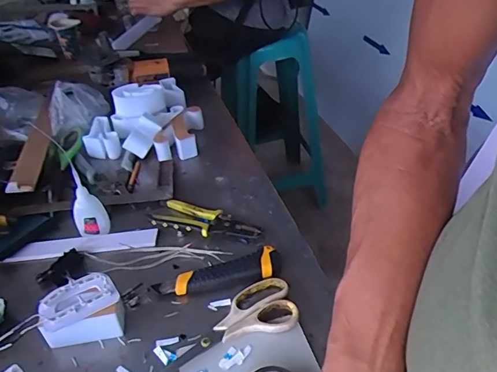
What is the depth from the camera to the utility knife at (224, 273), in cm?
55.8
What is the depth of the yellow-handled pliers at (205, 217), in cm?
63.8
